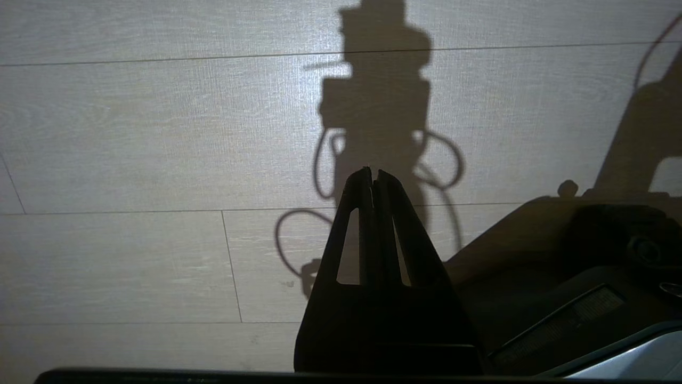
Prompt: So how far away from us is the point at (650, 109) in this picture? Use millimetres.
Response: 427 mm

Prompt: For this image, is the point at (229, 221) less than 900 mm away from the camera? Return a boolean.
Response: true

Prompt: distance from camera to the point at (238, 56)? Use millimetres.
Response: 413 mm

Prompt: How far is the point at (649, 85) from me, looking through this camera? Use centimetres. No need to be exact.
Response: 42 cm

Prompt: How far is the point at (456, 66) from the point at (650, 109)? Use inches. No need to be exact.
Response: 10 in

